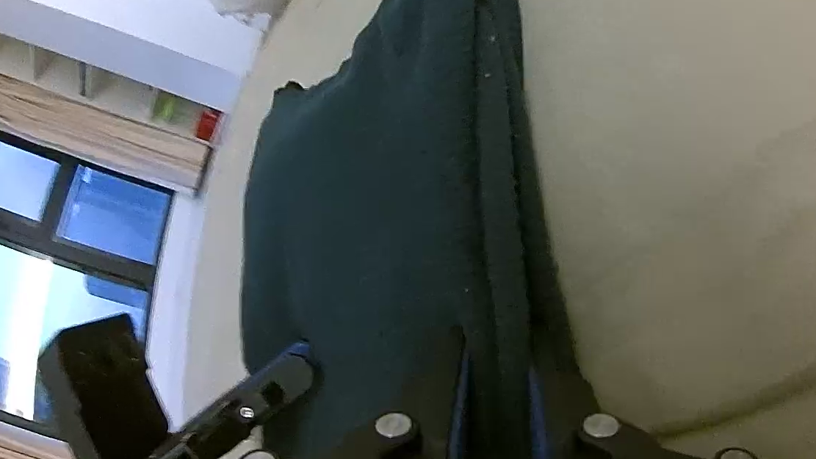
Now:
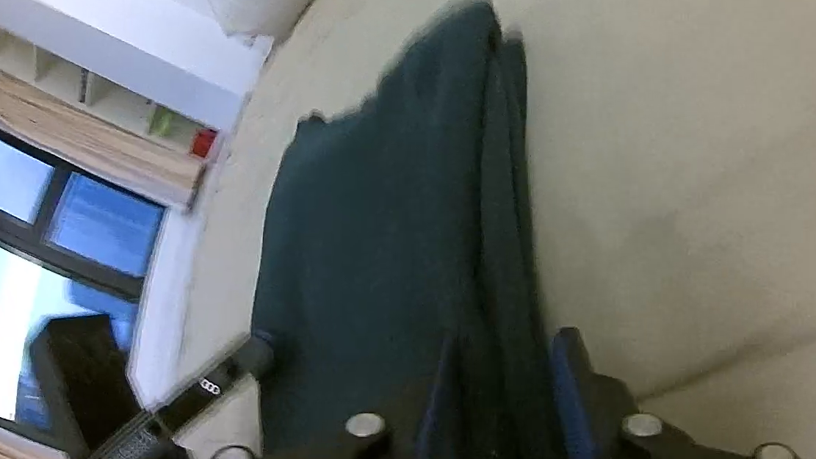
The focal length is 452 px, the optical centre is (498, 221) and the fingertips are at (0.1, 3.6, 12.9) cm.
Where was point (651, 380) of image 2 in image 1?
[685, 413]
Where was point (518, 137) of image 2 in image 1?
[518, 100]
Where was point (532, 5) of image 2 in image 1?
out of view
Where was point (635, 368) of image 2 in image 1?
[664, 395]
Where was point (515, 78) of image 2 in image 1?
[510, 30]
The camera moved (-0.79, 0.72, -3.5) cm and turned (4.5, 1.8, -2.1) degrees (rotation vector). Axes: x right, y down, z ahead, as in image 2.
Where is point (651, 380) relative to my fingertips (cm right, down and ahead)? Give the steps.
Same point in image 1: (685, 413)
Lens distortion: too large to triangulate
Depth ≈ 13.6 cm
Right of the camera ≈ 5.0 cm
Down from the camera ≈ 5.2 cm
Offset = (right, down, depth) - fingertips = (5.0, 5.2, 13.6) - (0.1, 3.6, 12.9) = (4.9, 1.6, 0.7) cm
Between the fingers? maybe
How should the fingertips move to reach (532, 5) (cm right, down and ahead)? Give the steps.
Same point in image 1: out of view, so can't triangulate
Depth ≈ 27.7 cm
Right of the camera ≈ 2.2 cm
Down from the camera ≈ -14.5 cm
Offset = (right, down, depth) - fingertips = (2.2, -14.5, 27.7) - (0.1, 3.6, 12.9) = (2.1, -18.1, 14.8) cm
Between the fingers? no
